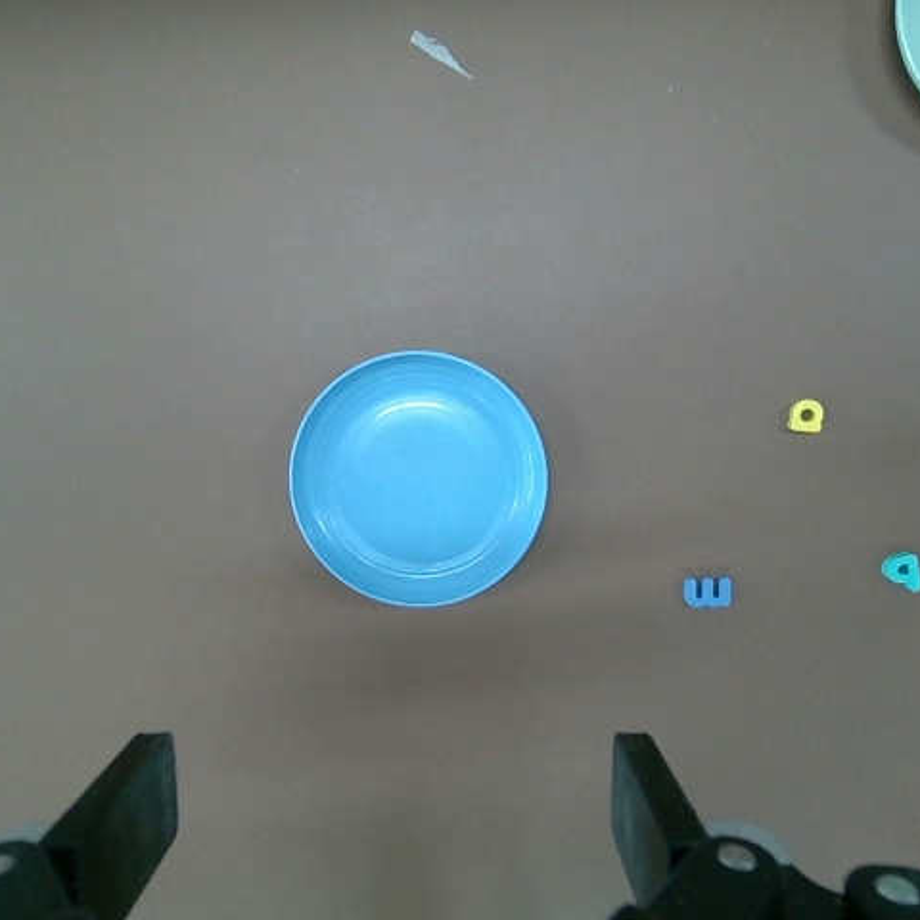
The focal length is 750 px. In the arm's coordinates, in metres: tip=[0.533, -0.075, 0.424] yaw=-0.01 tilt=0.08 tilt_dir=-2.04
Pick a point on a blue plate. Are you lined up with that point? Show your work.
Blue plate: at (418, 474)
Going straight down, the gripper lands at: (448, 463)
Gap right in the image ≈ -0.024 m
Gap up in the image ≈ -0.008 m
Image right, in the arm's axes = (cos(yaw), sin(yaw)) = (cos(-0.01), sin(-0.01)) = (1.000, -0.010)
Image up, in the arm's axes = (-sin(yaw), cos(yaw)) = (0.010, 1.000)
Move = gap right · image right + gap up · image up = -0.024 · (1.000, -0.010) + (-0.008) · (0.010, 1.000) = (-0.024, -0.008) m
Target = tip + move = (0.533, -0.075) + (-0.024, -0.008) = (0.509, -0.083) m
Distance to move = √((-0.024)² + (-0.008)²) = 0.025 m
Lined up (within 0.02 m)? 0.025 ≥ 0.02, so no
